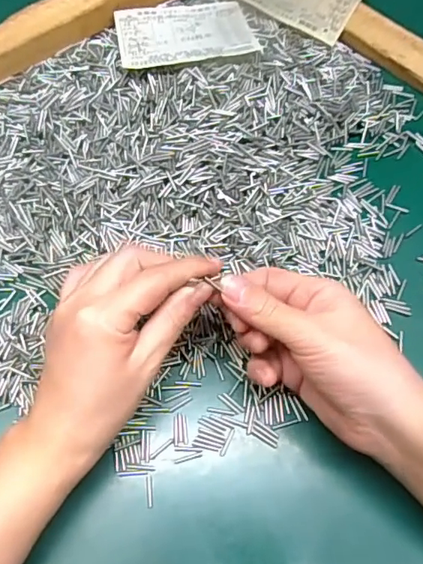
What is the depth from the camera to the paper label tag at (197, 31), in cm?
41.9
